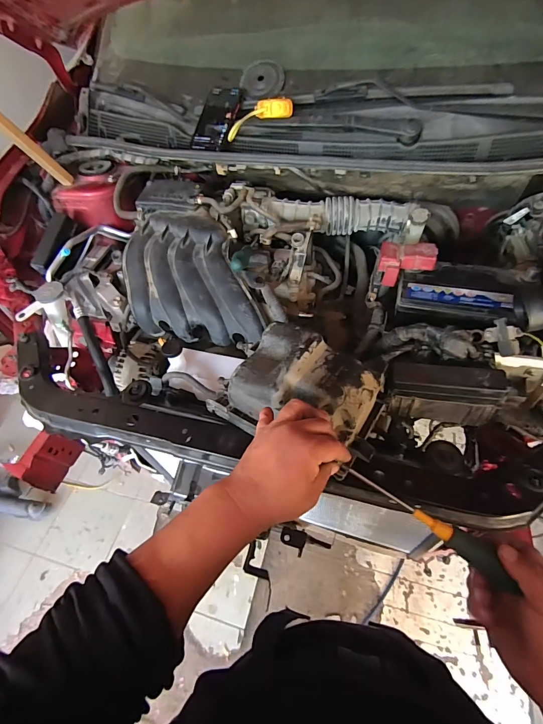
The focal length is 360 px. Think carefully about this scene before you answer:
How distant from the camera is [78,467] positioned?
1590 mm

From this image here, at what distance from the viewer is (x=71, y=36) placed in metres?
0.895

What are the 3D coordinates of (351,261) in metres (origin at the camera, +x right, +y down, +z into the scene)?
(0.198, -0.250, 0.890)

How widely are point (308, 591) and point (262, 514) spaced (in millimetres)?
1202

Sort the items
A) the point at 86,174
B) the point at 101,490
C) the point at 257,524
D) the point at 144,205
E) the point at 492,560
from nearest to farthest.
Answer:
1. the point at 257,524
2. the point at 492,560
3. the point at 144,205
4. the point at 86,174
5. the point at 101,490

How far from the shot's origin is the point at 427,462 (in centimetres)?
52.7

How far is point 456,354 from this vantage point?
549mm

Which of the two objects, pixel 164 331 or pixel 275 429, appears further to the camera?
pixel 164 331

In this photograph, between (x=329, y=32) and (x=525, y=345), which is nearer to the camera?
(x=525, y=345)

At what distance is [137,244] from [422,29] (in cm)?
74.0

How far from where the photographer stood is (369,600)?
50.86 inches

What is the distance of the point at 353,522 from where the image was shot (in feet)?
2.649

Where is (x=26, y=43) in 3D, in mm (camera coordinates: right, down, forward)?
(-566, -735, 826)

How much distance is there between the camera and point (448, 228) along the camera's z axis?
2.863ft

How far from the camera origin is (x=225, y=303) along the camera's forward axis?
708mm

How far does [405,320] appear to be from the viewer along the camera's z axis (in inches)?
26.34

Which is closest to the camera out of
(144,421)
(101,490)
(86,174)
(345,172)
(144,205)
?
(144,421)

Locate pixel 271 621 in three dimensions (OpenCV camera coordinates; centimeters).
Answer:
(0.0, 28.0, 38.6)

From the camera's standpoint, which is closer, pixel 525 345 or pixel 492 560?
pixel 492 560

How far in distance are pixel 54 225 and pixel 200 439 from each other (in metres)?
0.719

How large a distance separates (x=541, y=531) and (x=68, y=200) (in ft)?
6.217

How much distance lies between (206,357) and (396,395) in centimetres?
36.7

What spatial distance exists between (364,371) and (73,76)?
1.139 metres
